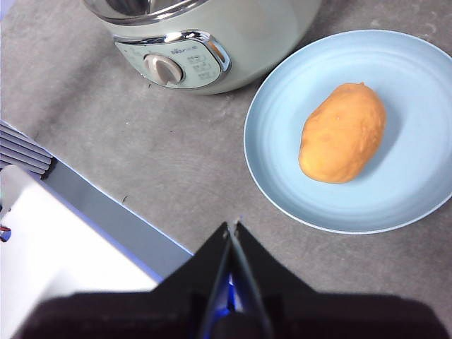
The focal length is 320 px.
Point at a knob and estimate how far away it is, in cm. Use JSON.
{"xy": [165, 70], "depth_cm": 31.3}
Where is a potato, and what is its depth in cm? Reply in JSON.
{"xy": [342, 132], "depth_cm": 25.5}
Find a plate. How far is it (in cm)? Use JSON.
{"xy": [404, 183], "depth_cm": 27.5}
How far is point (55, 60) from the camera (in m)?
0.55
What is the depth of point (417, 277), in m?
0.25
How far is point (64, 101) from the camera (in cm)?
49.9
